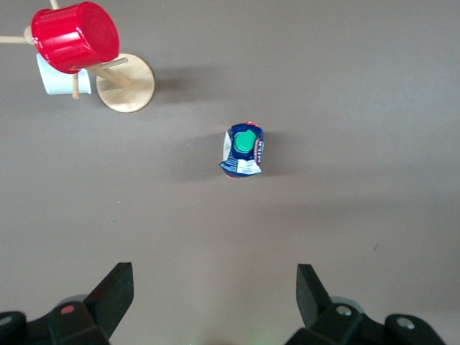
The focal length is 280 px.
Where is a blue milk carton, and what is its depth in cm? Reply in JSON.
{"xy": [243, 141], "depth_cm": 43.6}
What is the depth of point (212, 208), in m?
0.65
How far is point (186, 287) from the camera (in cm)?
67.5
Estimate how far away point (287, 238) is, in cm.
65.7
